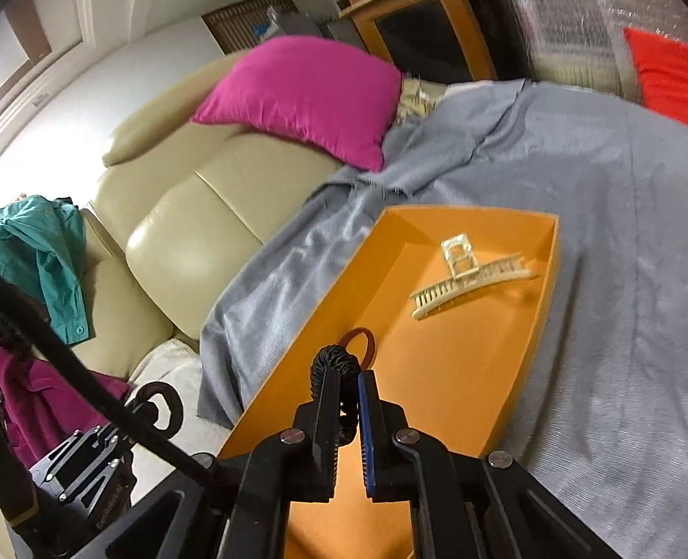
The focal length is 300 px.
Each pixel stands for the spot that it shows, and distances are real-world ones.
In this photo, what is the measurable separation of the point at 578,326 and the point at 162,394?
0.340 m

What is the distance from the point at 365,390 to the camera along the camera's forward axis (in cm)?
10.3

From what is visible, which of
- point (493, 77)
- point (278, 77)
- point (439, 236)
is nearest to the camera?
point (439, 236)

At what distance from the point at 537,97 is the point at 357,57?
402 millimetres

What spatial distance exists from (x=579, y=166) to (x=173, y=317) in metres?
0.780

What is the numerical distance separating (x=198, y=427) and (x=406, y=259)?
35.8 cm

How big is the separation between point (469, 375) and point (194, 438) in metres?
0.351

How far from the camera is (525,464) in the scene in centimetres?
15.1

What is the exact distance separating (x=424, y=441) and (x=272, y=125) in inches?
21.92

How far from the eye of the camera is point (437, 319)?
10.85 inches

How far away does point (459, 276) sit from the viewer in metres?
0.248

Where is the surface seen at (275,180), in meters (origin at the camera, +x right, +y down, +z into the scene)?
(-0.129, -0.190, 0.539)

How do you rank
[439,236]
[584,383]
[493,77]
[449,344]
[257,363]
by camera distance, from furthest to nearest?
[493,77], [257,363], [439,236], [449,344], [584,383]

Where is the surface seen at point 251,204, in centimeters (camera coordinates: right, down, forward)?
(-16.9, -13.9, 52.2)

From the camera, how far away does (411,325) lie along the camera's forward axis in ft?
0.951

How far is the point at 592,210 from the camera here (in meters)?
0.262

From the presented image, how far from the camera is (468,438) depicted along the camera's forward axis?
0.191 meters

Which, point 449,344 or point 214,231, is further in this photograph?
point 214,231

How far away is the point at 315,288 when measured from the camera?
0.398 m

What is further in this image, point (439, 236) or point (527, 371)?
point (439, 236)

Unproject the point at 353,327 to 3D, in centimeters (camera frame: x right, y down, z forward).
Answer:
(1.1, 5.3, 33.0)

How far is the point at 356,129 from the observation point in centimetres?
50.2
